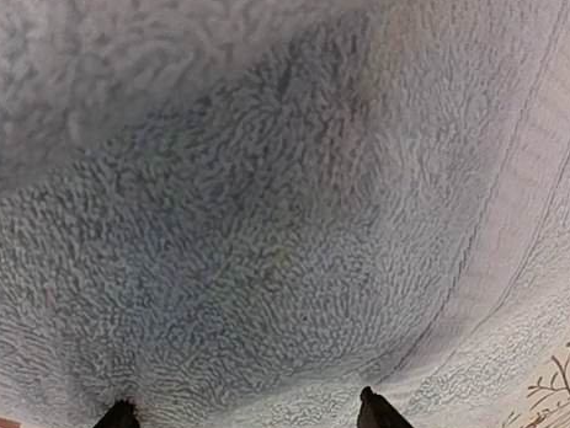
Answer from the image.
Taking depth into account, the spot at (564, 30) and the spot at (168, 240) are 99 mm apart.
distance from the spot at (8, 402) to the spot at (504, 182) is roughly 133 mm
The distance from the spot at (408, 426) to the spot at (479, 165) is 57 mm.
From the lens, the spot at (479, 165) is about 86 mm away.
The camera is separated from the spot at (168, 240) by 77 mm.
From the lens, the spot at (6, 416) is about 84 mm away.
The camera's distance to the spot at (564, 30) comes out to 76 mm.
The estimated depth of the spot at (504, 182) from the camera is 91 mm.
